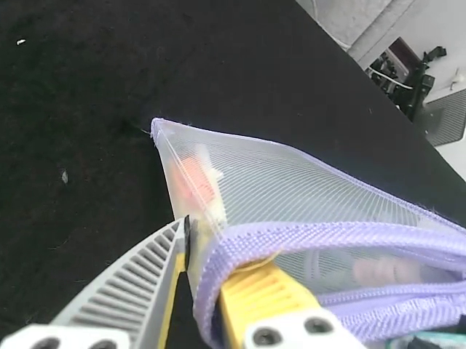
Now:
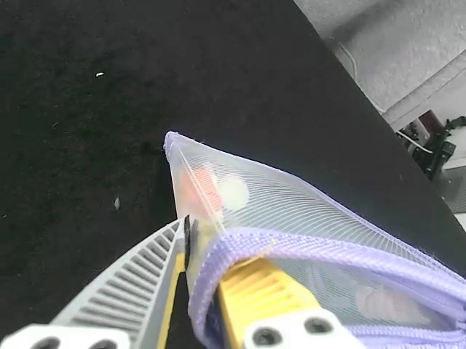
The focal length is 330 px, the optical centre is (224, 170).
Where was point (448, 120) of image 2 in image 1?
[425, 52]
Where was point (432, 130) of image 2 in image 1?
[409, 65]
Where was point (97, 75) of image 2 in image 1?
[19, 43]
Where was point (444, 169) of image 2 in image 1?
[425, 103]
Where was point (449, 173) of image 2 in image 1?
[430, 106]
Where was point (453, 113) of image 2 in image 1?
[427, 43]
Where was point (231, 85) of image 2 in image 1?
[171, 35]
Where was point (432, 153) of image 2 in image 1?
[412, 88]
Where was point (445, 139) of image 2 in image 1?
[424, 72]
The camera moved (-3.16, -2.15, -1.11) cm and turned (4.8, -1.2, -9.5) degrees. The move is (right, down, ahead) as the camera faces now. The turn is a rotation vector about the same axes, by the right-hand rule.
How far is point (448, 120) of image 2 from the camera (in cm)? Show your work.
Same point in image 1: (425, 52)
Lens distortion: small
Without the rotation = (425, 52) rotated by (-4.8, 1.2, 9.5) degrees = (444, 116)
Parallax in x = 444 − 448 = -4 px, too small to triangulate
Estimated depth ≈ 185.8 cm
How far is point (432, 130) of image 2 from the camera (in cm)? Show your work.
Same point in image 1: (409, 65)
Lens distortion: small
Without the rotation = (409, 65) rotated by (-4.8, 1.2, 9.5) degrees = (427, 125)
Parallax in x = 427 − 432 = -5 px, too small to triangulate
Estimated depth ≈ 183.6 cm
